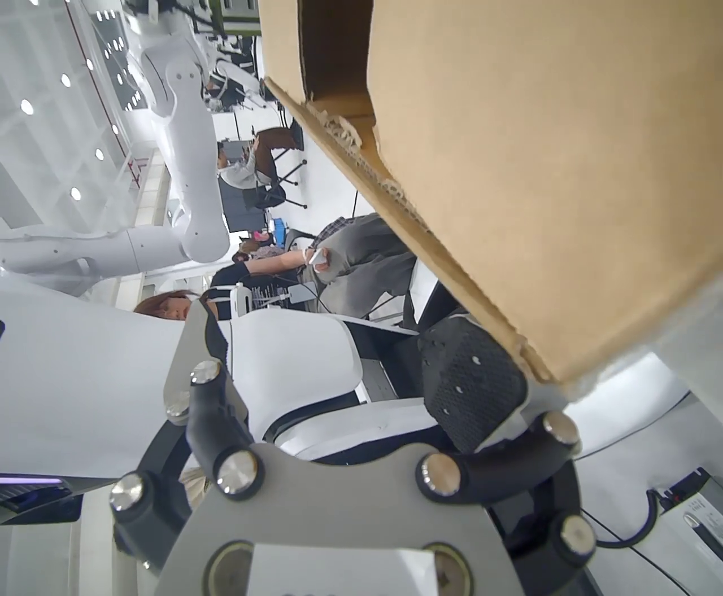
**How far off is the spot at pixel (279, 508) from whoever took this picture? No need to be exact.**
5 cm

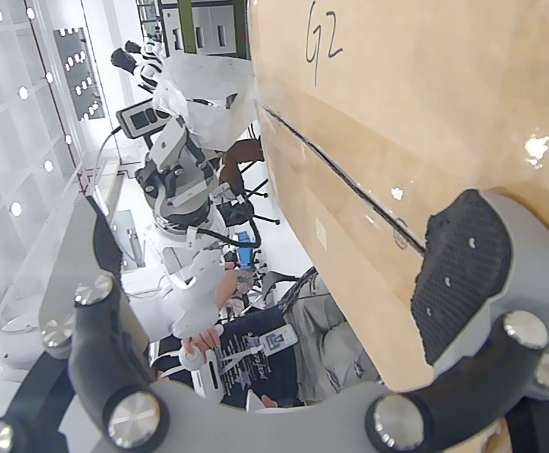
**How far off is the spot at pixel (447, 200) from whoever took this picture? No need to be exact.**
11 cm

